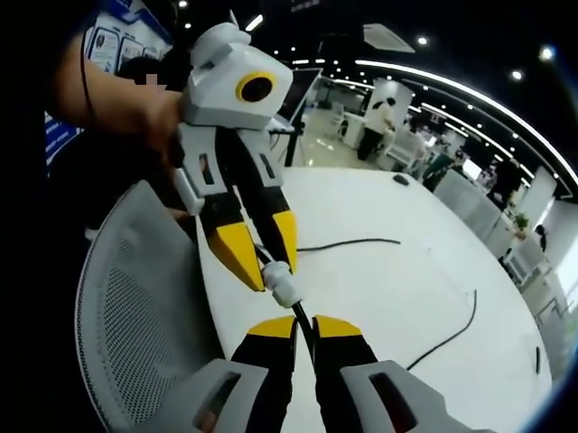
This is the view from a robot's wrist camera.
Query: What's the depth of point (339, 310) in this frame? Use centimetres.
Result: 30.5 centimetres
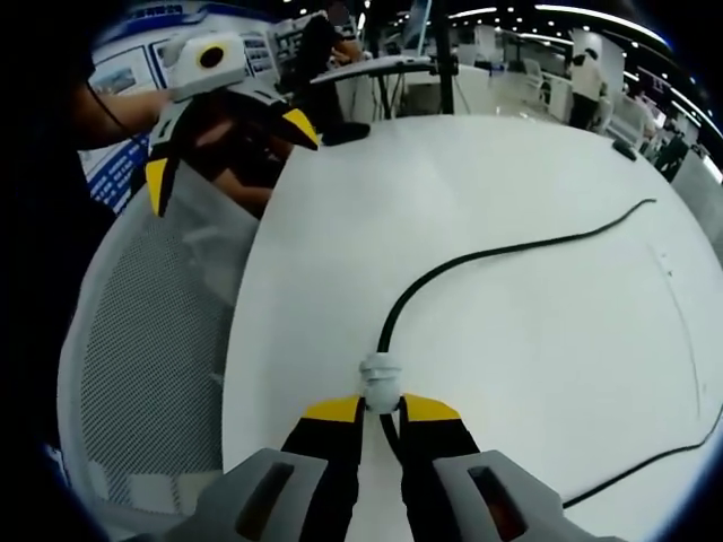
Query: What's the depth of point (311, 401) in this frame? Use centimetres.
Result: 16.6 centimetres
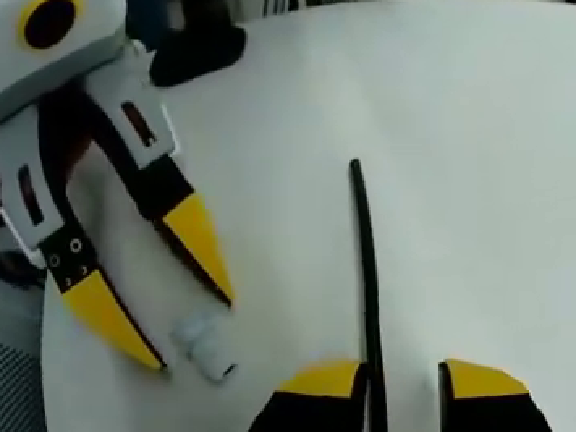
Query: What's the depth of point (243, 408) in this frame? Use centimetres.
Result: 13.7 centimetres
